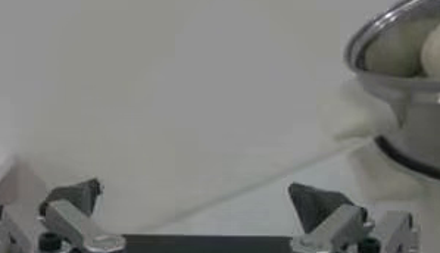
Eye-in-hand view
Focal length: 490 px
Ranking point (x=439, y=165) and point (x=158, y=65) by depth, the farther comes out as point (x=158, y=65).
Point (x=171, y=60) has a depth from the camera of 701 mm.
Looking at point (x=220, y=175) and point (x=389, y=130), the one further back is point (x=220, y=175).
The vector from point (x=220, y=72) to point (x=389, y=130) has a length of 379 mm.
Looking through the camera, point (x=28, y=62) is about 696 mm away.
